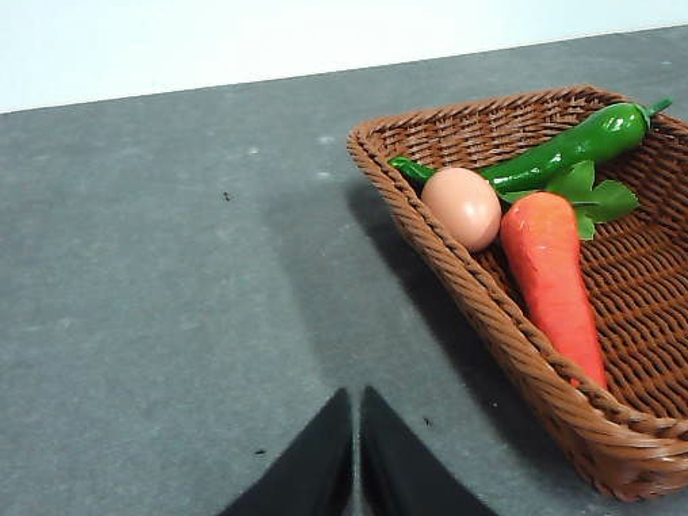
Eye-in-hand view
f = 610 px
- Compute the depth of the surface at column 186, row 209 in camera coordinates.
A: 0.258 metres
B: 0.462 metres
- B
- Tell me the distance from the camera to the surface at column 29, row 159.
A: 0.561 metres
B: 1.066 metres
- A
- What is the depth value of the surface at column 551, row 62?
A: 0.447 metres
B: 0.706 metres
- B
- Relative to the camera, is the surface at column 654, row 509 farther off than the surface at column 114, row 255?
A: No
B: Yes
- A
